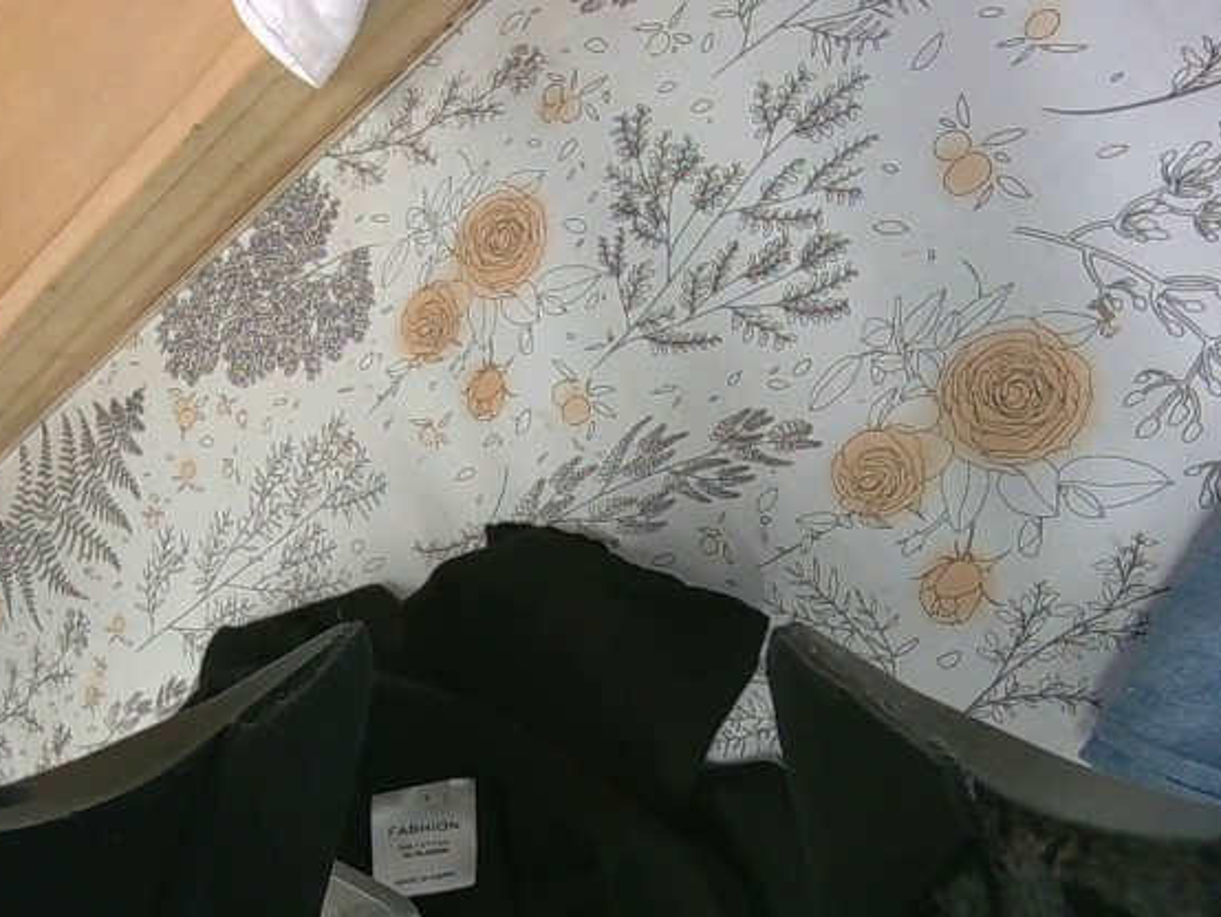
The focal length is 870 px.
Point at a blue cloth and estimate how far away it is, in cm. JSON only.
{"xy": [1186, 721], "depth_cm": 19.8}
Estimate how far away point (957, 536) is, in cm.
24.5
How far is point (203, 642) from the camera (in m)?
0.388
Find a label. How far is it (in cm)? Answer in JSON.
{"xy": [422, 825], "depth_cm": 26.4}
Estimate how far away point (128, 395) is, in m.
0.415
